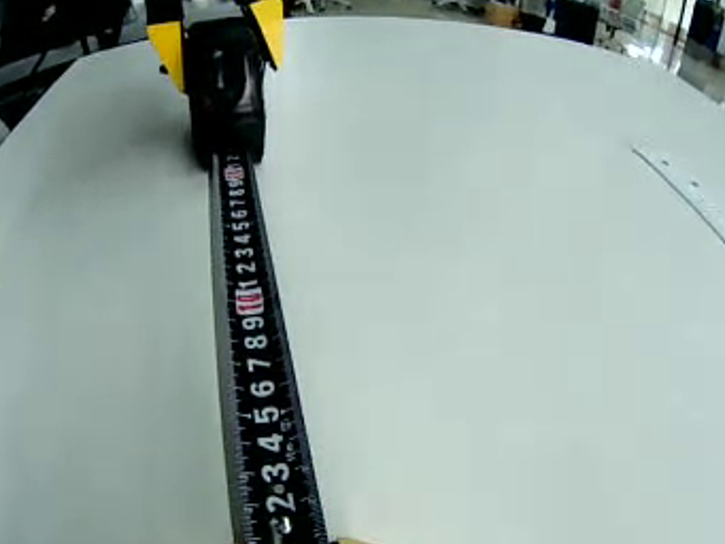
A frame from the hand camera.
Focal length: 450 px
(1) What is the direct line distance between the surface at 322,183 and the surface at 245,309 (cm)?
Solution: 11 cm.
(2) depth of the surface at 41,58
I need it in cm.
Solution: 85 cm.
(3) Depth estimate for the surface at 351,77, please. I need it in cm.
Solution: 40 cm.
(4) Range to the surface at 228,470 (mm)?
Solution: 129 mm.
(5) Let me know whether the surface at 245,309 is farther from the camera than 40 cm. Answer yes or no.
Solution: No.
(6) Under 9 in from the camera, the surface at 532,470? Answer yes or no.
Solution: Yes.
